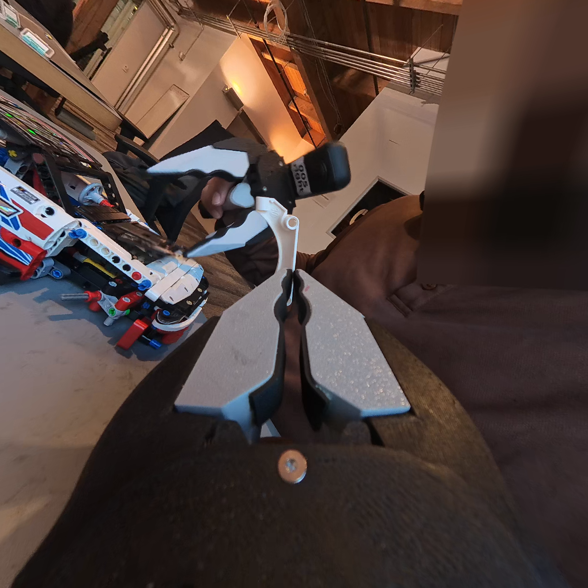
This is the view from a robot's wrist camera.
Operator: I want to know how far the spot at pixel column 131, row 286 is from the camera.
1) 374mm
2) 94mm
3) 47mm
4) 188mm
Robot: 4) 188mm
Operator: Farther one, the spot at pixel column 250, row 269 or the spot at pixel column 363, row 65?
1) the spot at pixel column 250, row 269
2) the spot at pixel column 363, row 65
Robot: 2) the spot at pixel column 363, row 65
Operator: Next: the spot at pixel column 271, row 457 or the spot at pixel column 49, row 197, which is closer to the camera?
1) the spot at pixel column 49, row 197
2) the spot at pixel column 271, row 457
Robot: 2) the spot at pixel column 271, row 457
